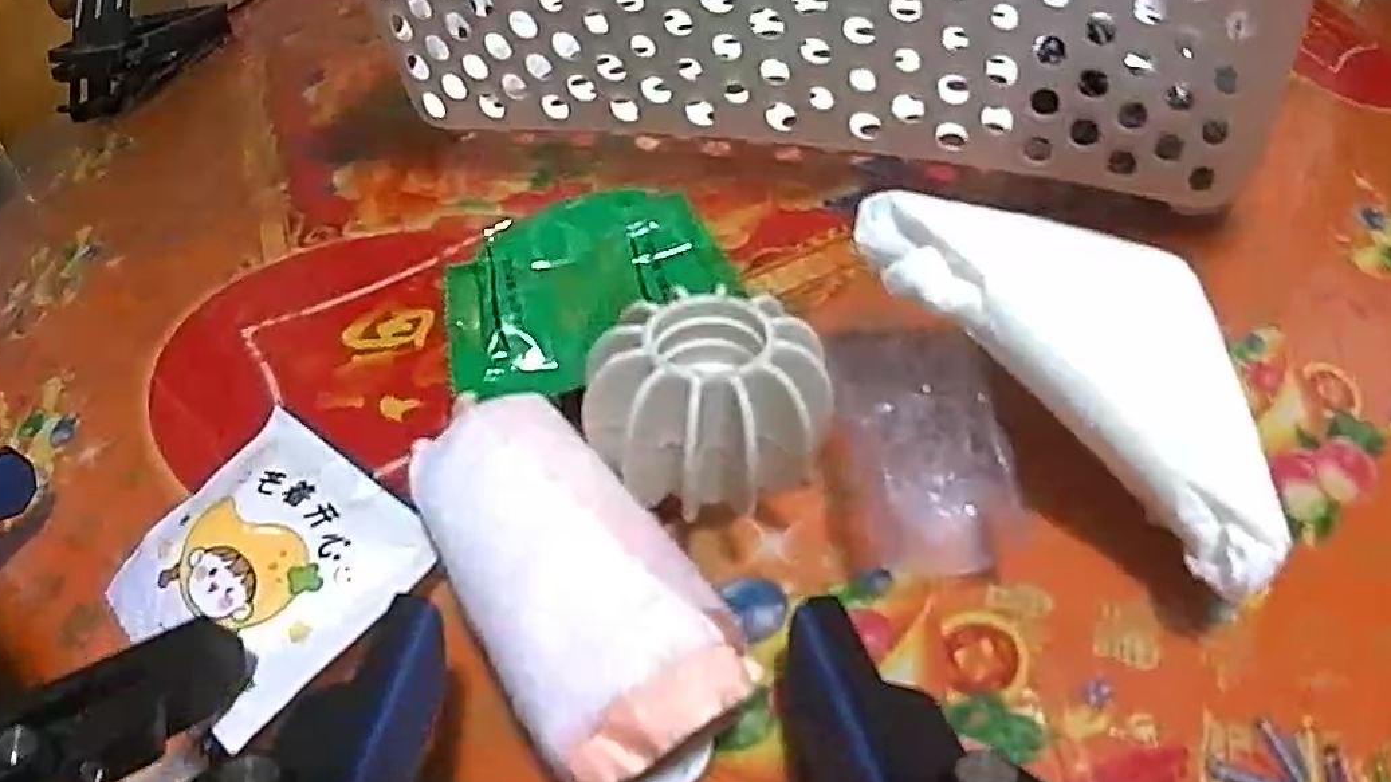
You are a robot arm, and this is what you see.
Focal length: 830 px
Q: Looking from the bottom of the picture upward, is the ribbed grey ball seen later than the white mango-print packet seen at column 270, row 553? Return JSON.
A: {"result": "yes"}
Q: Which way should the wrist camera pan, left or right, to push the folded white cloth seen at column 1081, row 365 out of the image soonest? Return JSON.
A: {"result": "left"}
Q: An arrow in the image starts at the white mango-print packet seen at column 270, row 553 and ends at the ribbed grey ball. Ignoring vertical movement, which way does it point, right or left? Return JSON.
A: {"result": "right"}
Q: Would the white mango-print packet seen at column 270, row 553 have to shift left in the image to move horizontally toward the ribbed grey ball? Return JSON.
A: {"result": "no"}
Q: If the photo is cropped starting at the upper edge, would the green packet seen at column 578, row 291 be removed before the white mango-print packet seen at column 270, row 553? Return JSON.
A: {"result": "yes"}
